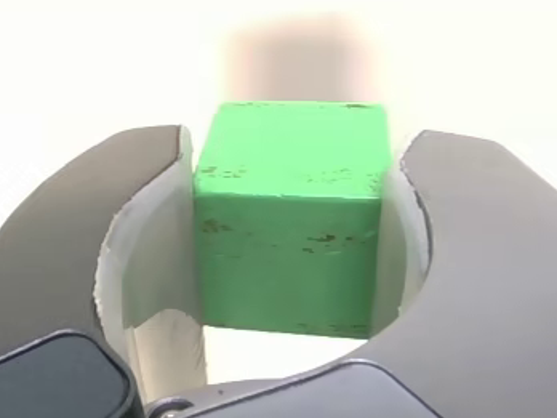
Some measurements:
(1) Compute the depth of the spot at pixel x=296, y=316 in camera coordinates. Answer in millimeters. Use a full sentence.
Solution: The spot at pixel x=296, y=316 has a depth from the camera of 122 millimeters.
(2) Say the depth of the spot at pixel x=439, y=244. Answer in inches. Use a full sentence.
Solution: From the viewpoint of this photo, the spot at pixel x=439, y=244 is 3.1 inches away.
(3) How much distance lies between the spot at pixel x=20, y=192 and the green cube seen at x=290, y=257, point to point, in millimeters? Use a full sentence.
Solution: Measured in 3D, the distance from the spot at pixel x=20, y=192 to the green cube seen at x=290, y=257 is 192 millimeters.
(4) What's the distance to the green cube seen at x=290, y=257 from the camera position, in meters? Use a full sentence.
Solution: The green cube seen at x=290, y=257 appears at a camera distance of 0.115 meters.
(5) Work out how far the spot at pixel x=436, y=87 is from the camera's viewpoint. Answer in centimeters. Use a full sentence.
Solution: Seen from the camera, the spot at pixel x=436, y=87 lies at a depth of 24.5 centimeters.
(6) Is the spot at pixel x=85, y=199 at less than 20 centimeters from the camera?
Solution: yep
